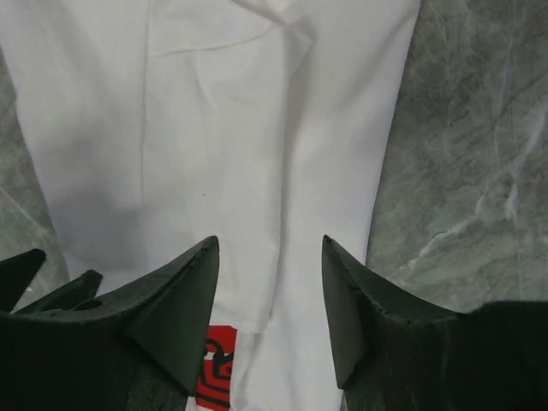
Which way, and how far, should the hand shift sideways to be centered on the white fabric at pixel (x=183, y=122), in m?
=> Left 0.059 m
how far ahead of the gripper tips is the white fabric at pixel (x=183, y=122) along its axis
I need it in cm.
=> 10.0 cm
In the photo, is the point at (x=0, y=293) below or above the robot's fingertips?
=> Below
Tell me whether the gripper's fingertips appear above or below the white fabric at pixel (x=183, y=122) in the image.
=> Below
